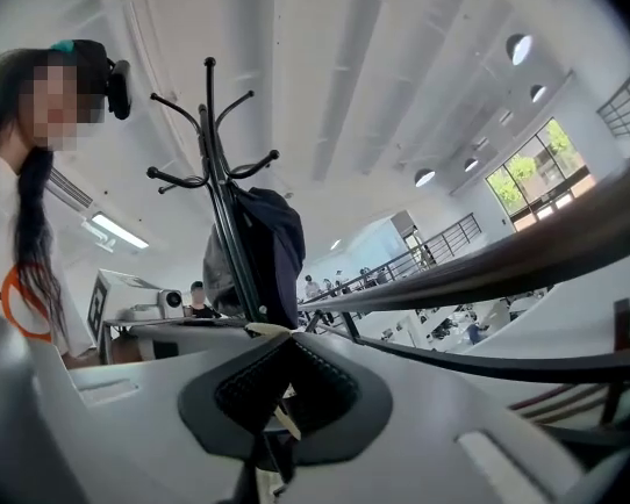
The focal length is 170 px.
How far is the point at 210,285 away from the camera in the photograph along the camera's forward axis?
0.289 metres

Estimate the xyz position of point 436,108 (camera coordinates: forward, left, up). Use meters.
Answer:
(2.906, -2.830, 3.194)

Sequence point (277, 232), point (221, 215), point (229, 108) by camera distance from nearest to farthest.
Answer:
point (277, 232) < point (221, 215) < point (229, 108)

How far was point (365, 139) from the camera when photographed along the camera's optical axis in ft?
11.596

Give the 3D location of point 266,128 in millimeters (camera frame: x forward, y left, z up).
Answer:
(2390, 736, 1990)

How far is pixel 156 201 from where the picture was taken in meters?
2.295

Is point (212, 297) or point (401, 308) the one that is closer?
point (212, 297)

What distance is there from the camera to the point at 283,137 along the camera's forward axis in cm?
269.8

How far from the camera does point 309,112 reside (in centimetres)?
247.9

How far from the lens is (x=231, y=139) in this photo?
2.266 metres

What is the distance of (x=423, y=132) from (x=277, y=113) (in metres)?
3.677

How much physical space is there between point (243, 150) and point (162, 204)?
178.4cm

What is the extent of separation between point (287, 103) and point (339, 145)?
158.5 centimetres

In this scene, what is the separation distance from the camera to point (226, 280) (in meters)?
0.288

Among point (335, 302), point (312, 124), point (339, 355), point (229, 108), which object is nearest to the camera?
point (339, 355)

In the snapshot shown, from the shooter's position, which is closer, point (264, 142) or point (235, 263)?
point (235, 263)

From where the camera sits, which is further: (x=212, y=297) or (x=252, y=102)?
(x=252, y=102)

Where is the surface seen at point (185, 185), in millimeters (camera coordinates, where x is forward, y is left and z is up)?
(265, 240, 126)

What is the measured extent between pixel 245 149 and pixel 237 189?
9.648 ft

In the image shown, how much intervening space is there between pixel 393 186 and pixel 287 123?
3.863m

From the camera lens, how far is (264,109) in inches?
82.31

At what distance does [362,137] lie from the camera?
11.285 ft

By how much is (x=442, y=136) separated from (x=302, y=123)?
12.885 feet
